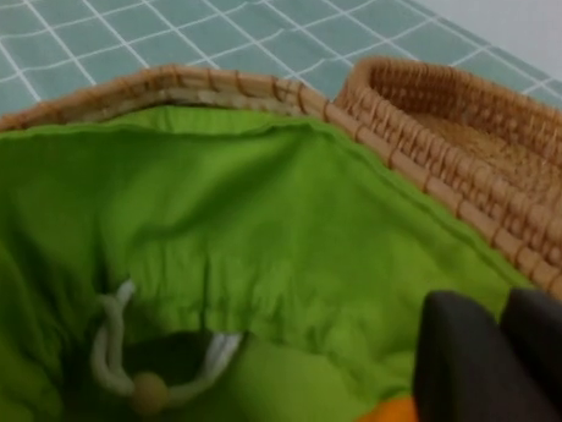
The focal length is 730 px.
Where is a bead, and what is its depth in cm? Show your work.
Location: (148, 392)
Edges: (133, 395), (169, 395)
Size in the image = 169 - 133 = 36 px
Real size ≈ 1.3 cm
Distance = focal length × real size / size in the image = 730 × 1.3 / 36 = 26.4 cm
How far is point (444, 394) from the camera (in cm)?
8.5
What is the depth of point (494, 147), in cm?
37.1
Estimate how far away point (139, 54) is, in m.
0.454
